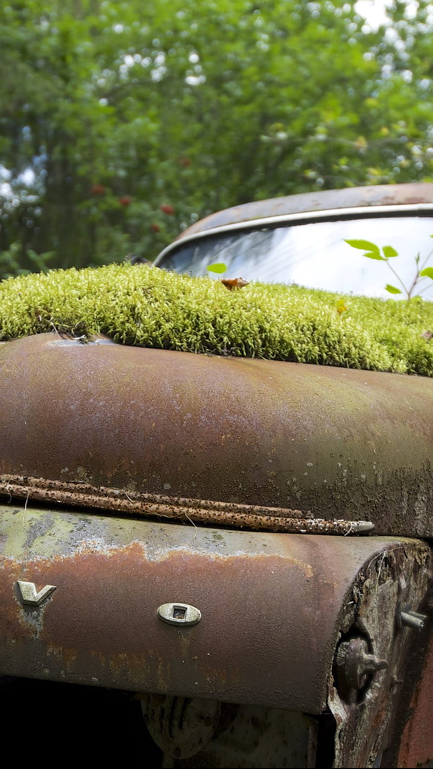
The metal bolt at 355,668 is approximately 48 millimetres in width.
